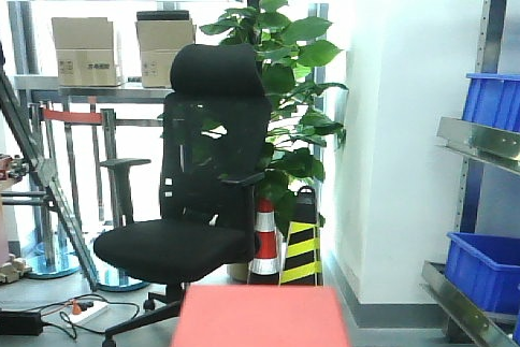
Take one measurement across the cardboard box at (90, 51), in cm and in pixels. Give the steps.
Real size ~ 27.3 cm
Edge pixels: (57, 55), (117, 48)
Size in pixels = sqrt((117 - 57)**2 + (55 - 48)**2) = 60 px
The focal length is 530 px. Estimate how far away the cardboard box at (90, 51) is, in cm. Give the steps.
Distance from the camera = focal length * real size / size in pixels = 530 * 27.3 / 60 = 241.2 cm
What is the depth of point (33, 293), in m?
2.643
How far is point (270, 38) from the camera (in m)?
2.426
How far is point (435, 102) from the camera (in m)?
1.968
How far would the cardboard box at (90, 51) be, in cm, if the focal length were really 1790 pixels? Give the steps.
Distance from the camera = focal length * real size / size in pixels = 1790 * 27.3 / 60 = 814.5 cm
